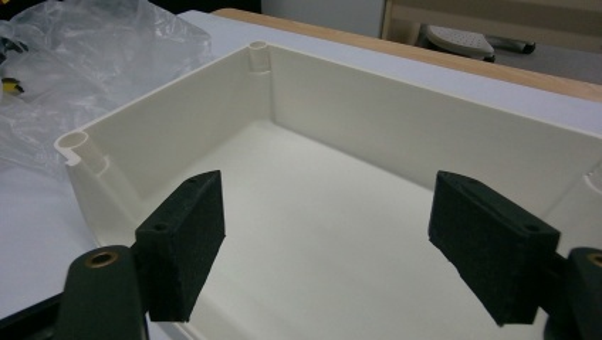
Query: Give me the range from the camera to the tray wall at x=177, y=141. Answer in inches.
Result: Estimated at 10.1in.
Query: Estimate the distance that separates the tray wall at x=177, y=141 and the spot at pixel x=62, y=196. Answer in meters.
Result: About 0.109m apart.
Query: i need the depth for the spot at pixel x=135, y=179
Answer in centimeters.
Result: Estimated at 23.7cm.
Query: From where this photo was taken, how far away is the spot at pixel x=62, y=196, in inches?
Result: 10.2in.
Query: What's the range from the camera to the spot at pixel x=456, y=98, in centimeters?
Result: About 21.0cm from the camera.
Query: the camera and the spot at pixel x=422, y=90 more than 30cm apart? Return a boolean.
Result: false
